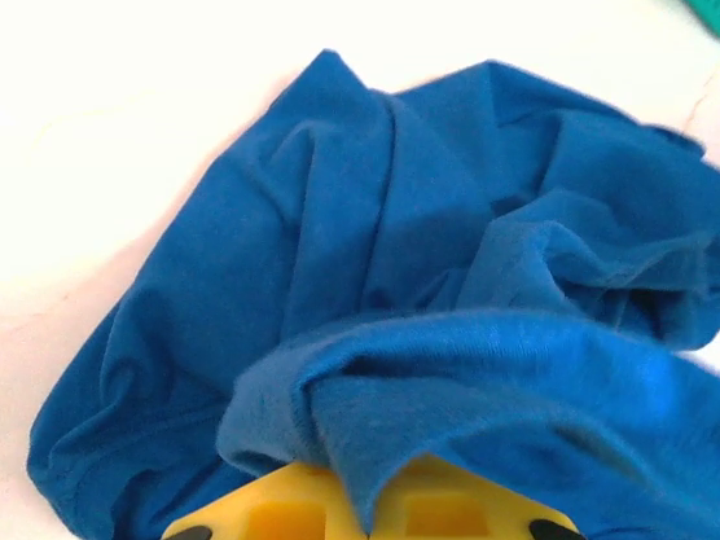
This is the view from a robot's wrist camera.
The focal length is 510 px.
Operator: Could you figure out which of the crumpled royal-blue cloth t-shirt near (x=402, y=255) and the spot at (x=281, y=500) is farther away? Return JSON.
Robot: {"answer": "crumpled royal-blue cloth t-shirt near (x=402, y=255)"}
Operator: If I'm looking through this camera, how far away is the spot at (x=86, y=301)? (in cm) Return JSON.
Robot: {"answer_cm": 24.6}
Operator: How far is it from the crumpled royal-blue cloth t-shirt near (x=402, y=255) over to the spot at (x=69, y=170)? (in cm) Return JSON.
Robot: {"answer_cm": 18.6}
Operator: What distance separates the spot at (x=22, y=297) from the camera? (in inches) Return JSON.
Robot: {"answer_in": 9.5}
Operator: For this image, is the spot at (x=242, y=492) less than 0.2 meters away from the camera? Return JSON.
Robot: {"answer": true}
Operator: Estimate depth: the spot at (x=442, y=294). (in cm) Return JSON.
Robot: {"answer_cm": 22.5}
